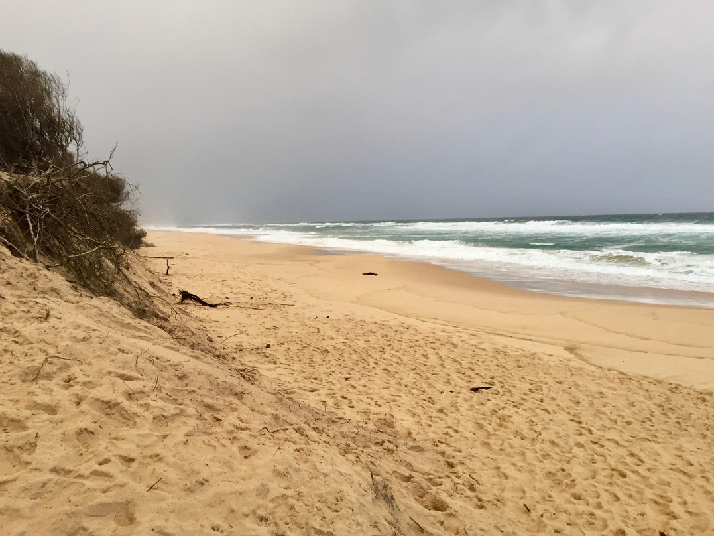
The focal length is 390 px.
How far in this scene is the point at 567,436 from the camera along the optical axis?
3986 mm

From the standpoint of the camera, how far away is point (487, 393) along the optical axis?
16.0 ft

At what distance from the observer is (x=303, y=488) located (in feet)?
7.40

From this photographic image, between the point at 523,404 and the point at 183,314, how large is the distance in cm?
502

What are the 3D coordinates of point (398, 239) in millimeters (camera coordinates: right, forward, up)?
(3544, 33285, 2486)

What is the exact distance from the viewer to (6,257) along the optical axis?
3.21 metres

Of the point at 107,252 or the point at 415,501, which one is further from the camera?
the point at 107,252

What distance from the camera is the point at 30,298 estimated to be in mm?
2929

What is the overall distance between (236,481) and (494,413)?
3.20 metres

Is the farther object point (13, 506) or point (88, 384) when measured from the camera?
point (88, 384)

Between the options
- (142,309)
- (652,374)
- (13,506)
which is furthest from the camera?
(652,374)

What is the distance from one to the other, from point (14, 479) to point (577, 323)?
29.2 feet

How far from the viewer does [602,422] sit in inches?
168

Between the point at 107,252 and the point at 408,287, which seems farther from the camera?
the point at 408,287

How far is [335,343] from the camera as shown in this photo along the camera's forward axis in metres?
6.35

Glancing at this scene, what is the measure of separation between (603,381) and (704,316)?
5067mm

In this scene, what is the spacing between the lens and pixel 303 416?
11.2 ft

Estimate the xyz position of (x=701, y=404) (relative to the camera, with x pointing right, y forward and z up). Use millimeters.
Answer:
(4237, 4754, -1678)

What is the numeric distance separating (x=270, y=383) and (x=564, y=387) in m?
3.82

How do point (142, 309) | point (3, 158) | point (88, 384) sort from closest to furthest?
1. point (88, 384)
2. point (142, 309)
3. point (3, 158)

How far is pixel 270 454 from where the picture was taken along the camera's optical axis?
245 cm

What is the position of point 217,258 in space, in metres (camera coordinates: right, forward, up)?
(-6.75, 18.59, 0.46)

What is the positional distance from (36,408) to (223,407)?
3.53 feet
